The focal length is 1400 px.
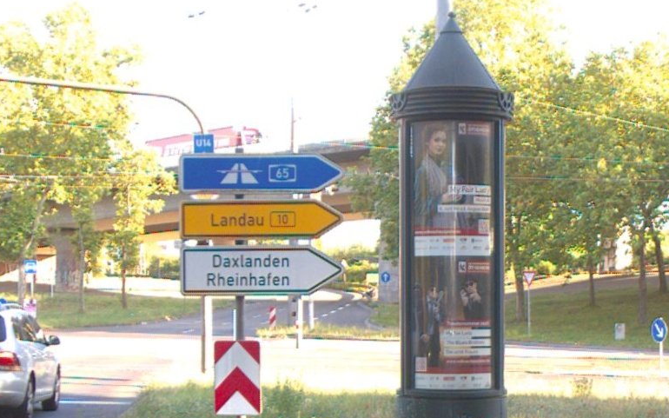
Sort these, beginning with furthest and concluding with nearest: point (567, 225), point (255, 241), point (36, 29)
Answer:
point (36, 29) > point (567, 225) > point (255, 241)

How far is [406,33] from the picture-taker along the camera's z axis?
70187 millimetres

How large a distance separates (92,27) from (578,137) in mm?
29689

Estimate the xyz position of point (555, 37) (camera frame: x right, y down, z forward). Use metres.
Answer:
(11.92, -8.77, 76.03)

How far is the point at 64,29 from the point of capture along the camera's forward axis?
255ft

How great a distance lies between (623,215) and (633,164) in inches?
84.2

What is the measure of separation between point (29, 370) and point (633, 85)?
5035 centimetres

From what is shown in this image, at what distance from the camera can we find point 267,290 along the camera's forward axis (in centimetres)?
1483

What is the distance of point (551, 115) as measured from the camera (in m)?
67.8

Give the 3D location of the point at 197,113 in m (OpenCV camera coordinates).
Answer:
(-2.68, -1.78, 27.84)

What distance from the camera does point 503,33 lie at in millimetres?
71273

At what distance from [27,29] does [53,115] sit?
679cm

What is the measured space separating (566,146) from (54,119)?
28.6 meters

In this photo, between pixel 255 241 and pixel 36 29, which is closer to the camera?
pixel 255 241

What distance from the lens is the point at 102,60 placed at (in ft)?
256

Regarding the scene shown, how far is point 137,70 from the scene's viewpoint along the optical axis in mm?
80596

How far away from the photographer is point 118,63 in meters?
78.8

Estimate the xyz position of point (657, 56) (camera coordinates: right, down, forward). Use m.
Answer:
(15.14, -6.76, 65.96)

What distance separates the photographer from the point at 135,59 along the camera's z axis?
78.6 metres

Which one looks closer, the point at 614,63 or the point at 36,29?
the point at 614,63

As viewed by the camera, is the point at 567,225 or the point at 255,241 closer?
the point at 255,241

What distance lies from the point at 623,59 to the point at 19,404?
51.0 metres

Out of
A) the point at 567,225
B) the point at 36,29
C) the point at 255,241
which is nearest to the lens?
the point at 255,241
